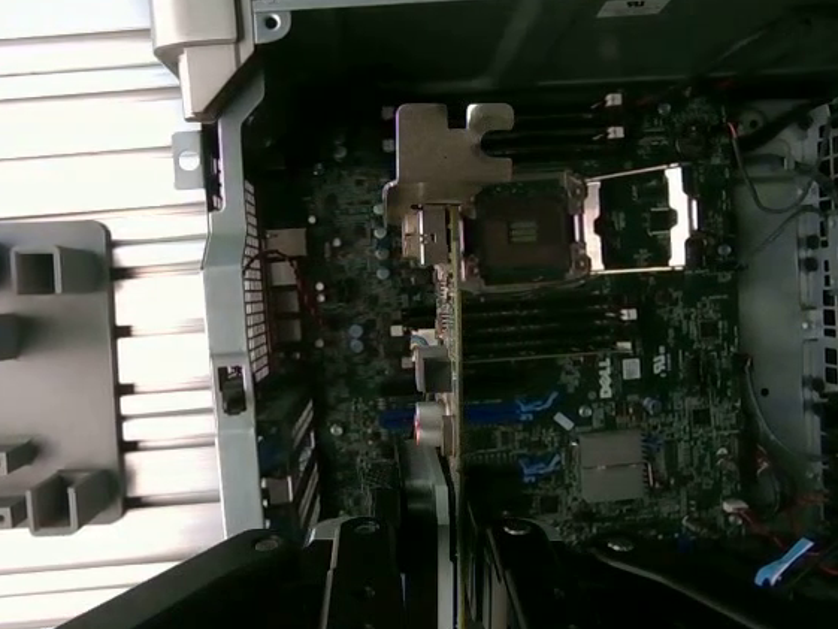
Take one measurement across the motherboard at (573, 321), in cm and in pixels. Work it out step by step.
Actual size ~ 28.1 cm
Edge pixels: (314, 329), (736, 316)
Apparent size = sqrt((736 - 314)**2 + (329 - 316)**2) = 422 px
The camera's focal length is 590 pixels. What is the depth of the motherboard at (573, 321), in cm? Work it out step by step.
Depth = focal length * actual size / apparent size = 590 * 28.1 / 422 = 39.3 cm
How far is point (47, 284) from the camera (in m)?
0.37
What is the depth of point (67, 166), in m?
0.39
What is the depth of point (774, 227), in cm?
39.8
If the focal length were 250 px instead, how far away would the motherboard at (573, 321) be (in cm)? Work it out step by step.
Depth = focal length * actual size / apparent size = 250 * 28.1 / 422 = 16.6 cm
